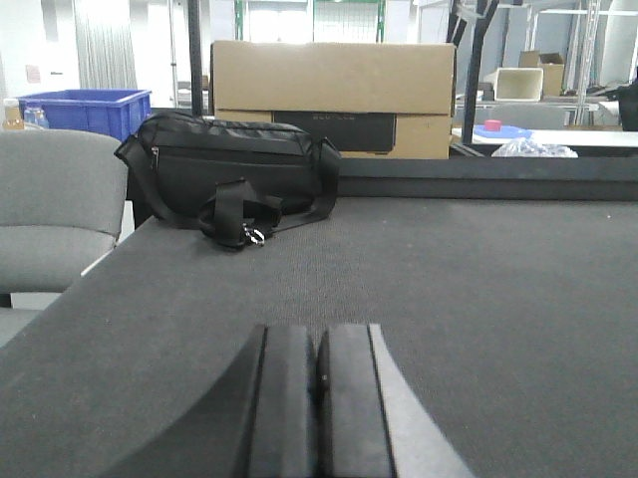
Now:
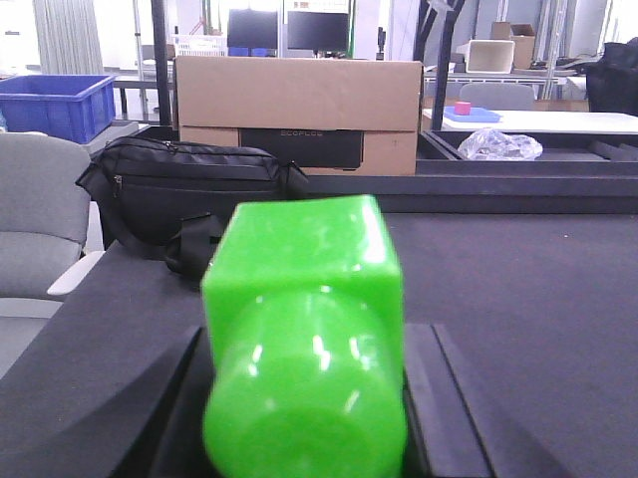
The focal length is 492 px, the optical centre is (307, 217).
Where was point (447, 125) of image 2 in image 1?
[477, 141]
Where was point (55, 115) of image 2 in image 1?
[95, 121]
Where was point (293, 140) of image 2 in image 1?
[325, 124]
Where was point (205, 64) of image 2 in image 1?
[241, 49]
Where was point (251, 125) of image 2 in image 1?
[284, 108]
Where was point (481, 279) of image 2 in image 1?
[522, 247]
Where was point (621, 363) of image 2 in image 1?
out of view
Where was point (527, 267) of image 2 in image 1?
[570, 239]
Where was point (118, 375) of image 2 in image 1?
[151, 310]
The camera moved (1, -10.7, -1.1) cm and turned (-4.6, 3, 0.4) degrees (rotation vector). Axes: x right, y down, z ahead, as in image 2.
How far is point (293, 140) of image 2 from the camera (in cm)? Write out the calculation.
Same point in image 1: (325, 124)
Lens distortion: small
Corrected for the turn = (325, 124) rotated by (4.6, -3, -0.4) degrees = (299, 82)
Parallax in y = 82 − 140 = -58 px
Pixels from centre = 82 − 217 = -135 px
Depth = (focal length × move down − pixels from centre × move ahead) / parallax = (492 × (-10.7) − (-135) × (-1.1)) / (-58) = (-5264.4 − 148.5) / (-58) = -5412.9 / (-58) = 93.3 cm
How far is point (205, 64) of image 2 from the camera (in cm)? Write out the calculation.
Same point in image 1: (241, 49)
Lens distortion: small
Corrected for the turn = (241, 49) rotated by (4.6, -3, -0.4) degrees = (211, 2)
Parallax in y = 2 − 64 = -62 px
Pixels from centre = 2 − 217 = -215 px
Depth = (focal length × move down − pixels from centre × move ahead) / parallax = (492 × (-10.7) − (-215) × (-1.1)) / (-62) = (-5264.4 − 236.5) / (-62) = -5500.9 / (-62) = 88.7 cm
